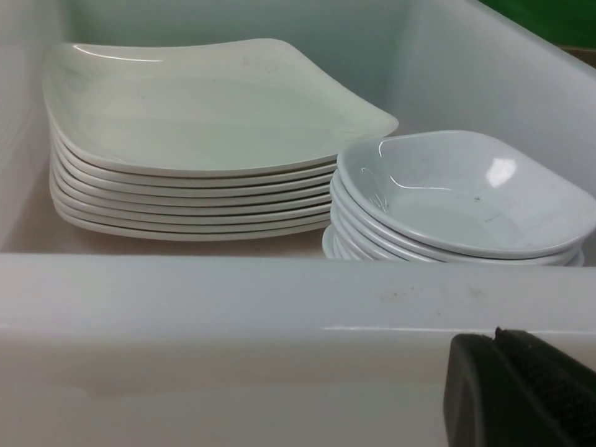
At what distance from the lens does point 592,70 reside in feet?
1.124

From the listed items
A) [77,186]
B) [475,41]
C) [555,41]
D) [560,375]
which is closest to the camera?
[560,375]

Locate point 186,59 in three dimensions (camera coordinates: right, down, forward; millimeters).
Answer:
(-102, -150, 513)

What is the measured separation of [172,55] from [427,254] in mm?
349

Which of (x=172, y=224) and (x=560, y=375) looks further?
(x=172, y=224)

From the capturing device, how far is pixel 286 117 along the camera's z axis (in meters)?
0.467

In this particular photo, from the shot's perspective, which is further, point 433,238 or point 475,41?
point 475,41

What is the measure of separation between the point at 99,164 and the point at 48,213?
95 millimetres

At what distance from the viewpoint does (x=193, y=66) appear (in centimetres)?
51.0

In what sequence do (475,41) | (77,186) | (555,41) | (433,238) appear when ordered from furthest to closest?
(555,41) → (475,41) → (77,186) → (433,238)

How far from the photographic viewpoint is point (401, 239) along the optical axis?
0.857 feet

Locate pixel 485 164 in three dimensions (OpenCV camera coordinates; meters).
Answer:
(0.113, -0.036, 0.342)

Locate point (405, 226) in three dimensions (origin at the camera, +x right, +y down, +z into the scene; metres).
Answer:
(0.050, 0.001, 0.262)

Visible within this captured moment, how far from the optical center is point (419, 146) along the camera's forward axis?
1.147 feet

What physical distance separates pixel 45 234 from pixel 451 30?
36.4 centimetres

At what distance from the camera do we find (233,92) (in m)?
0.491

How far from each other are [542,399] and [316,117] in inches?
15.31

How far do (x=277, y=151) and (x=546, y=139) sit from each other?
0.592ft

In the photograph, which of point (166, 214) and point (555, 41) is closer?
point (166, 214)

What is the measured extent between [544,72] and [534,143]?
1.71 inches

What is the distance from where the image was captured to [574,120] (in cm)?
32.8

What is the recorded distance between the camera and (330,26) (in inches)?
21.88

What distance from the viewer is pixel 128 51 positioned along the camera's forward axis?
0.495m
